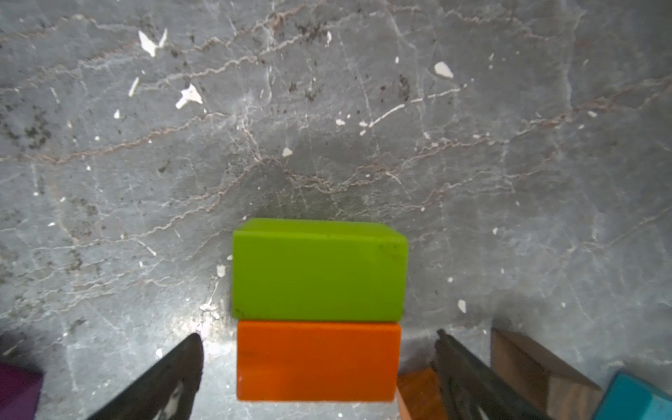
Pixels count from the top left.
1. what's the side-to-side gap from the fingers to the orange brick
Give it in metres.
Left 0.003m.
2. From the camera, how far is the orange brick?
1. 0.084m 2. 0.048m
1. 0.084m
